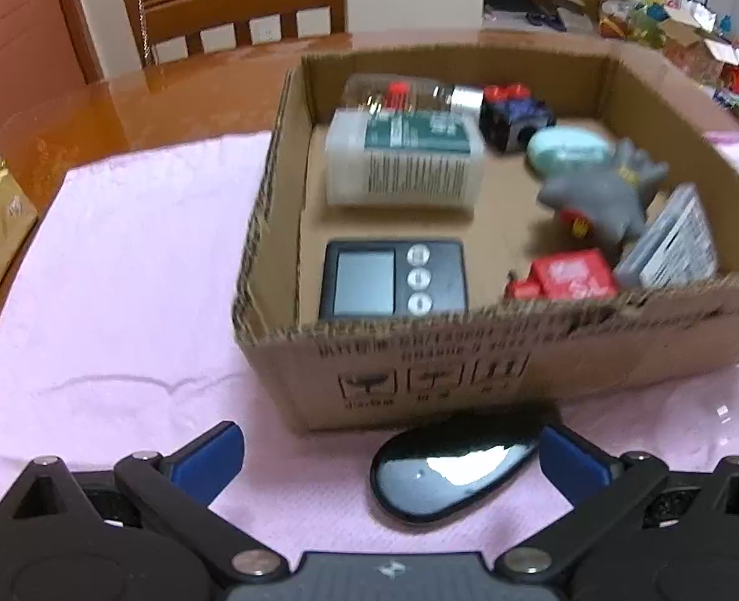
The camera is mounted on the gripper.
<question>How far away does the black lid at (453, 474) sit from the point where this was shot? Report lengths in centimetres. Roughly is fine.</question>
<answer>It's about 17 centimetres away.</answer>
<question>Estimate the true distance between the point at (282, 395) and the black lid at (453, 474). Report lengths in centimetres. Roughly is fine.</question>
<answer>Roughly 7 centimetres in a straight line.</answer>
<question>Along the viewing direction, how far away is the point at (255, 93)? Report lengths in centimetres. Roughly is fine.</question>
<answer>Somewhere near 41 centimetres.</answer>
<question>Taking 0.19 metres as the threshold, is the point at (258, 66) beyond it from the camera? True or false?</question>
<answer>True</answer>
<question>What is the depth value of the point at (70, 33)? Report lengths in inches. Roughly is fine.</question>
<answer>About 57 inches from the camera.</answer>
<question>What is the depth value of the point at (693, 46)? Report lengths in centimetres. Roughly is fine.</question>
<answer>It's about 204 centimetres away.</answer>
